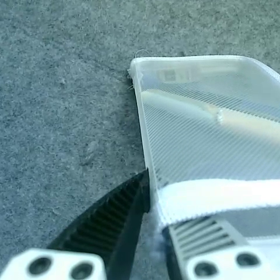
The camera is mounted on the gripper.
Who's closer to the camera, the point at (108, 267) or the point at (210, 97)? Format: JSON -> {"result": "point at (108, 267)"}
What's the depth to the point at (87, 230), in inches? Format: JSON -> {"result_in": 3.7}
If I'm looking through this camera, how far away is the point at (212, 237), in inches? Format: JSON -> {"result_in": 3.4}
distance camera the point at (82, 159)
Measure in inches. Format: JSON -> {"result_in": 10.7}
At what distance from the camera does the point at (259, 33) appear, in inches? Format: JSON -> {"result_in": 10.7}
